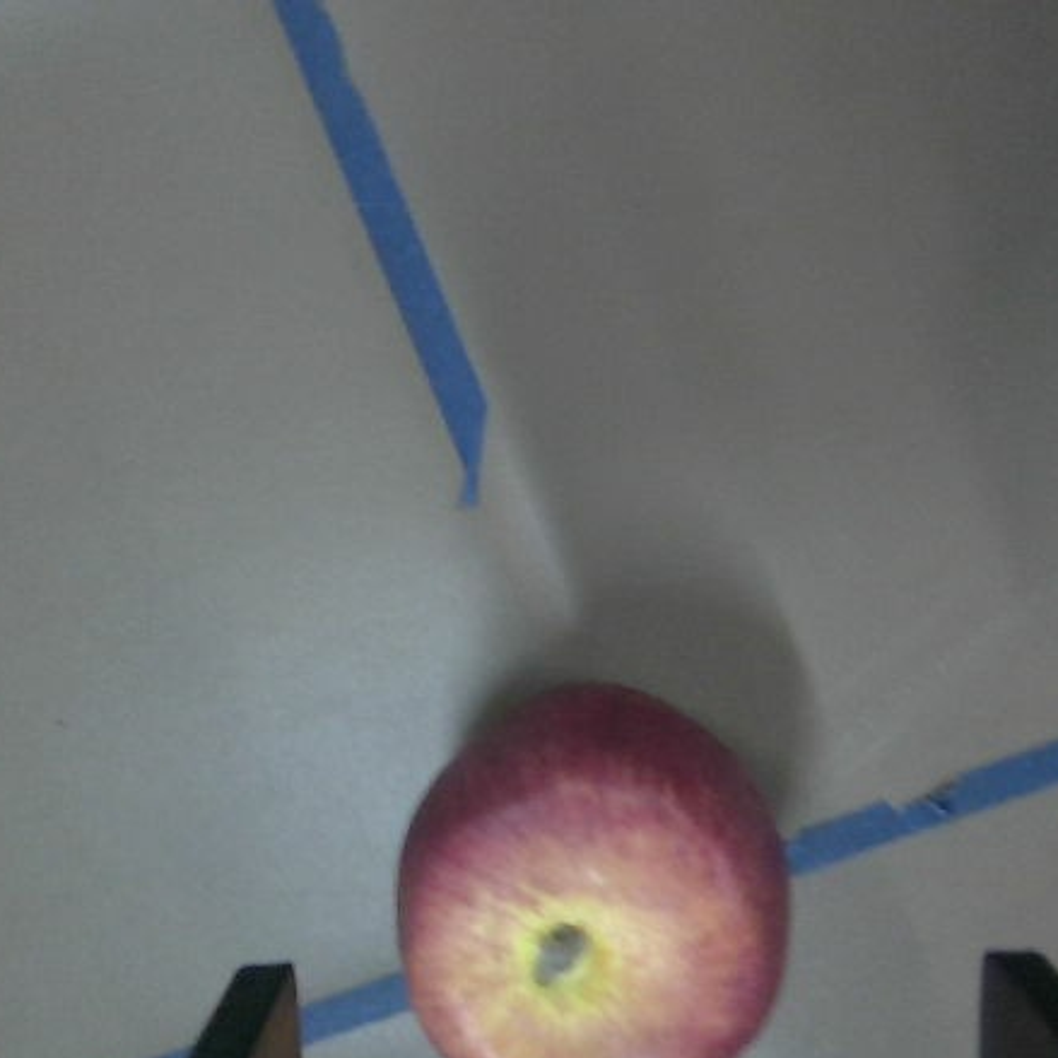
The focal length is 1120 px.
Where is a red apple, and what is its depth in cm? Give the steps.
Location: (596, 904)
Edges: (398, 904), (786, 904)
Span in pixels = 786 - 398 = 388 px
True span ~ 6.8 cm
Depth = focal length * true span / span in pixels = 1120 * 6.8 / 388 = 19.6 cm
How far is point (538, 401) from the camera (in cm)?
23.3
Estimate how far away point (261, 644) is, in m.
0.25
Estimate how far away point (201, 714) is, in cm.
25.1
